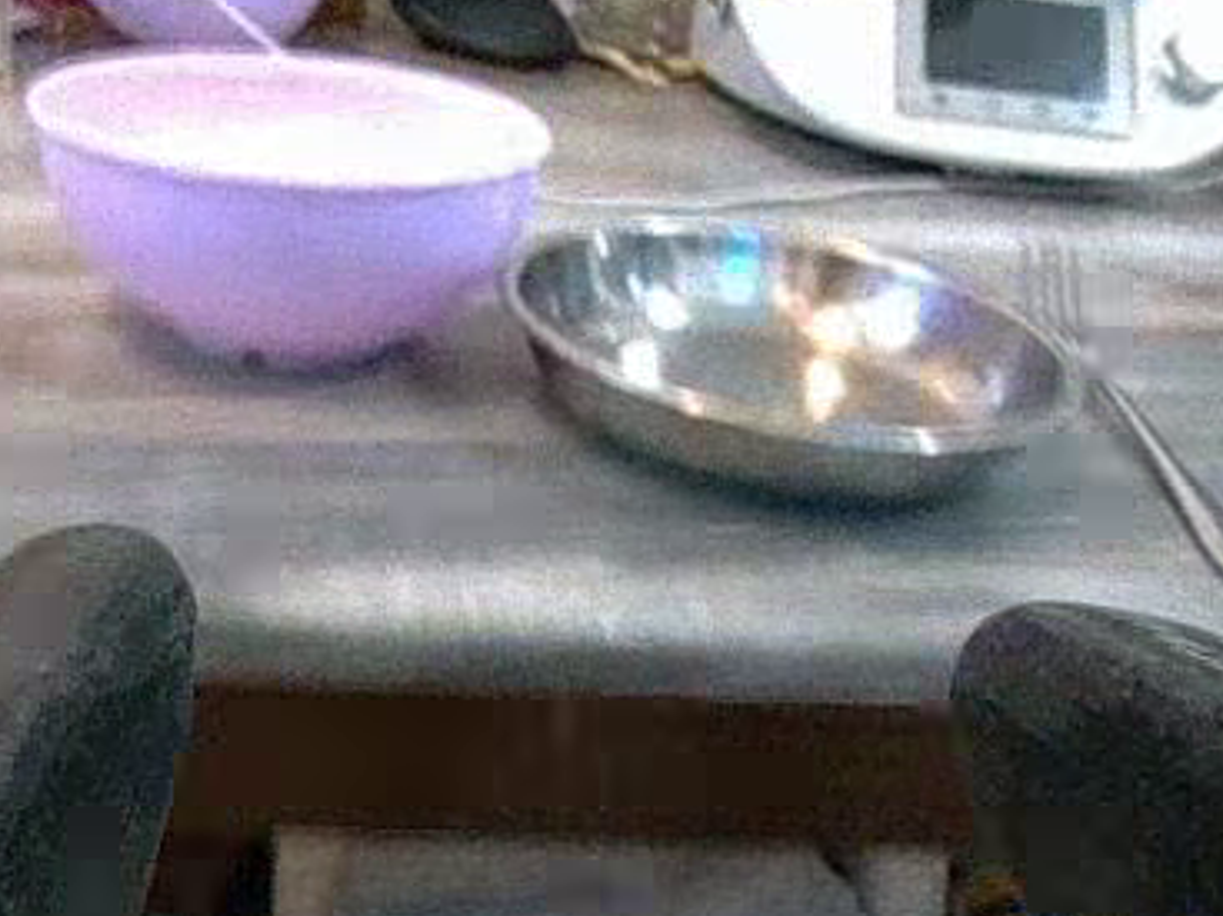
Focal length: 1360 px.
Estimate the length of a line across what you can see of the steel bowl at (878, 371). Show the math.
Actual span: about 14.6 cm
Endpoints: (529, 333), (1079, 394)
Span in pixels = sqrt((1079 - 529)^2 + (394 - 333)^2) = 553 px
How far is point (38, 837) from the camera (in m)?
0.069
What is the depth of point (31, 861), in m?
0.068
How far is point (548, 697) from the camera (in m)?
0.284
